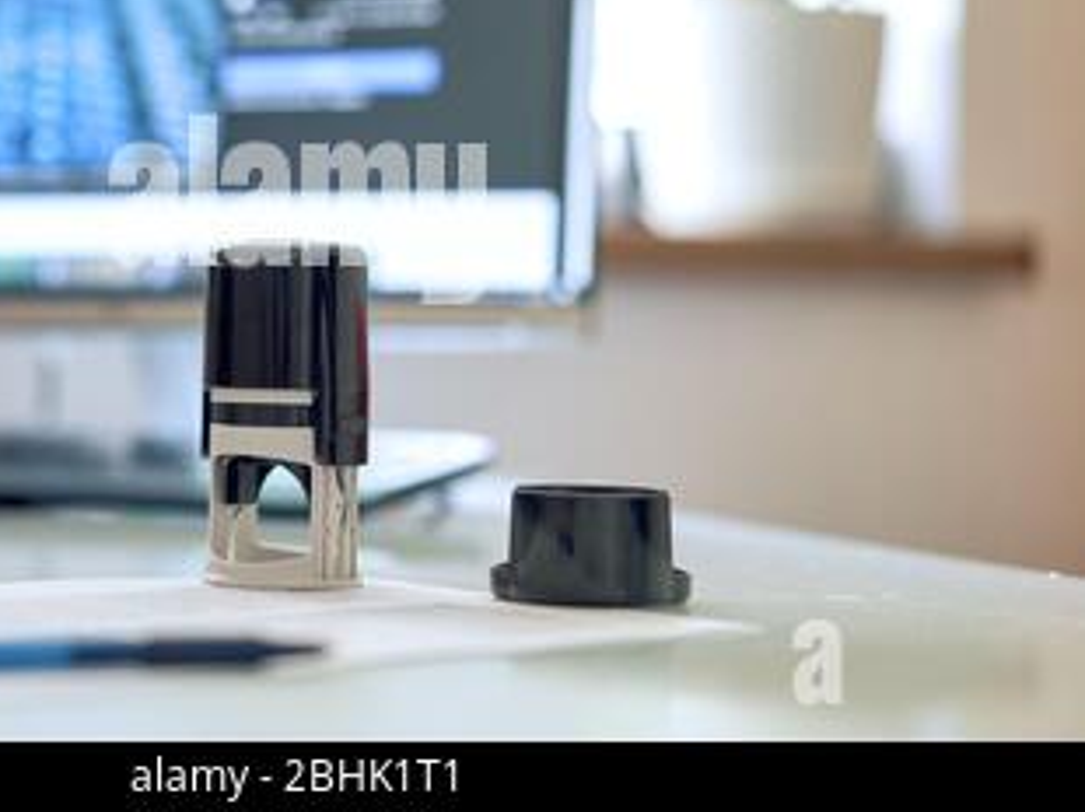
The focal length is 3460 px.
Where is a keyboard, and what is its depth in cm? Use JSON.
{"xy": [57, 467], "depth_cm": 159.1}
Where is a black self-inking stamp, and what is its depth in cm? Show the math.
Pixel: (285, 407)
Edge pixels: (281, 586), (288, 246)
Span in the image = √((288 - 281)² + (586 - 246)²) = 340 px
Actual span ≈ 11.2 cm
Depth = focal length × actual span / span in the image = 3460 × 11.2 / 340 = 114.0 cm
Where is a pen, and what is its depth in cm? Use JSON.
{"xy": [47, 652], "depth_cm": 97.8}
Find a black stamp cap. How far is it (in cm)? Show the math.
Pixel: (589, 547)
Edge pixels: (512, 544), (670, 551)
Span in the image = √((670 - 512)² + (551 - 544)²) = 158 px
Actual span ≈ 5.0 cm
Depth = focal length × actual span / span in the image = 3460 × 5.0 / 158 = 109.5 cm
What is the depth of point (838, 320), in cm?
193.4
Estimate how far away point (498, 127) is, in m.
1.549
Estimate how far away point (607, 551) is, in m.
1.105
